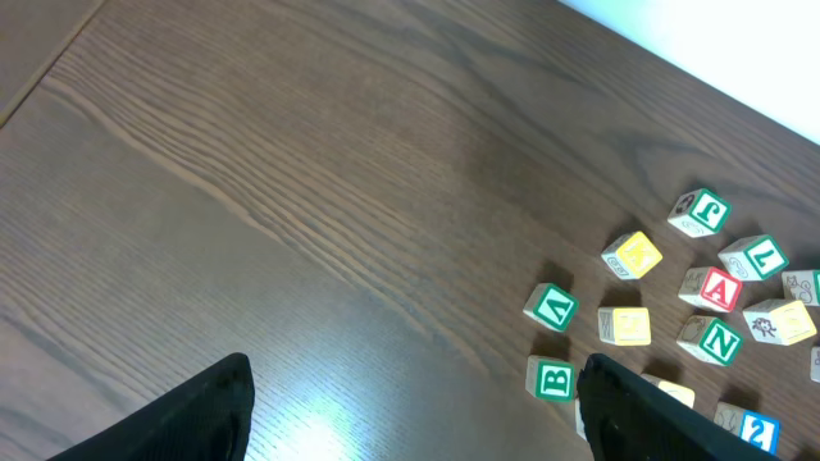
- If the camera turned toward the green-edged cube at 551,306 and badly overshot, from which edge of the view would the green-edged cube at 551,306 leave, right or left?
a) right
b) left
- b) left
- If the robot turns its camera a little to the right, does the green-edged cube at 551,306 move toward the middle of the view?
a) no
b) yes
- b) yes
